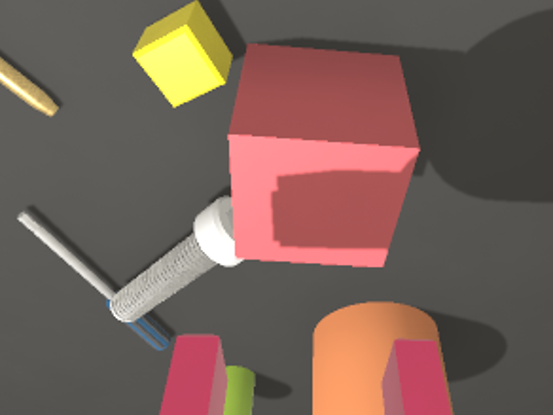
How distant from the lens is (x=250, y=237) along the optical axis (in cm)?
17.3

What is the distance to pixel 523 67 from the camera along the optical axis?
7.13 inches

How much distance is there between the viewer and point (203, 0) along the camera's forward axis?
175 millimetres

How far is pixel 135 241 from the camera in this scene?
26.6 cm

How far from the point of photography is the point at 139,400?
1.363 feet

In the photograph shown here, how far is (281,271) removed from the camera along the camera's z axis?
0.909ft

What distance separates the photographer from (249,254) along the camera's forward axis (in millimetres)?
180

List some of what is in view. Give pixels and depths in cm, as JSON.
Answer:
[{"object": "cube", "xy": [319, 156], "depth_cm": 14.6}, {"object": "screwdriver", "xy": [142, 326], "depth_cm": 30.6}, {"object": "bolt", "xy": [180, 262], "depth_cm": 24.1}, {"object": "mug", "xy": [358, 406], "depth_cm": 24.8}]

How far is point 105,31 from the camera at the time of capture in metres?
0.185
